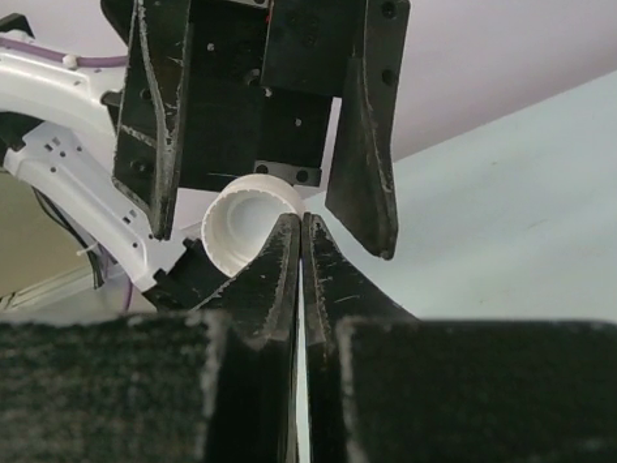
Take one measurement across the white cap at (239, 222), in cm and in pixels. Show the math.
Real size ≈ 3.1 cm
Edge pixels: (207, 253), (284, 182)
Size in the image = √((284 − 207)² + (253 − 182)²) = 105 px
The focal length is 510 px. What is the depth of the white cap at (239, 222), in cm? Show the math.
Distance = focal length × real size / size in the image = 510 × 3.1 / 105 = 15.1 cm
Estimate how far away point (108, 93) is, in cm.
38.0
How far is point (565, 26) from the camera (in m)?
0.79
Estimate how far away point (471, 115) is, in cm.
84.9
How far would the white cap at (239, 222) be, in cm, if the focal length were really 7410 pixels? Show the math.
Distance = focal length × real size / size in the image = 7410 × 3.1 / 105 = 218.8 cm
